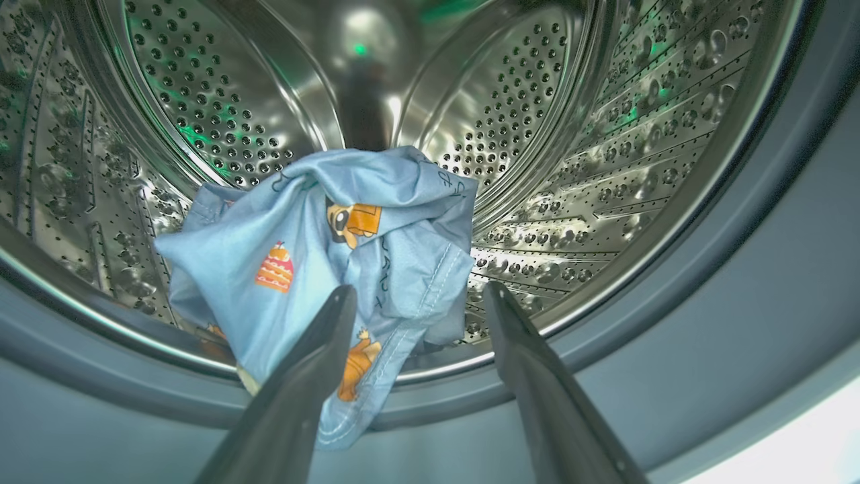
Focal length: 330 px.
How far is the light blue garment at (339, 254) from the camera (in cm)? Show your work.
Actual span ~ 11.5 cm
Endpoints: (236, 358), (432, 162)
Span in the image = sqrt((432 - 236)**2 + (358 - 162)**2) = 277 px
Distance from the camera = focal length * actual span / span in the image = 330 * 11.5 / 277 = 13.7 cm
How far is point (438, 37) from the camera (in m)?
0.328
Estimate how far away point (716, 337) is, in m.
0.117
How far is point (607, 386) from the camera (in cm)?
13.5
